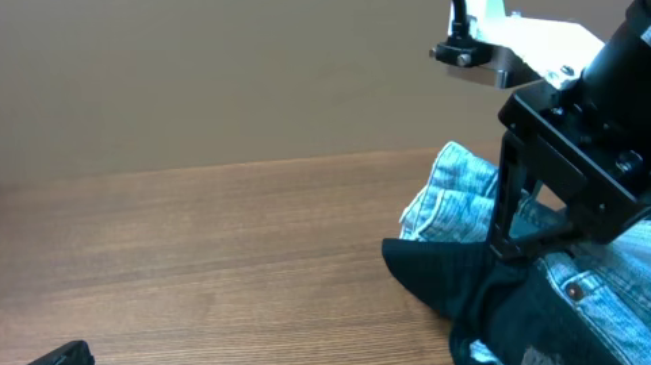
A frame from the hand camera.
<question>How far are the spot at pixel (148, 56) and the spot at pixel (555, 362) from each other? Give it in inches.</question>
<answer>22.6 inches.</answer>
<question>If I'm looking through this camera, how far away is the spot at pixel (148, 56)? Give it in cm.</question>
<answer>55.2 centimetres.</answer>
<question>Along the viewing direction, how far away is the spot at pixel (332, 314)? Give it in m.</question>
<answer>0.347 metres.</answer>
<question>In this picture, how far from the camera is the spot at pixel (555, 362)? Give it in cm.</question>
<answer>8.2 centimetres.</answer>
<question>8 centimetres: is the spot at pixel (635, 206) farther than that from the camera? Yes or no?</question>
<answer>Yes.</answer>
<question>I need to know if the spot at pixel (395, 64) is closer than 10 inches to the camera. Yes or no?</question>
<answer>No.</answer>
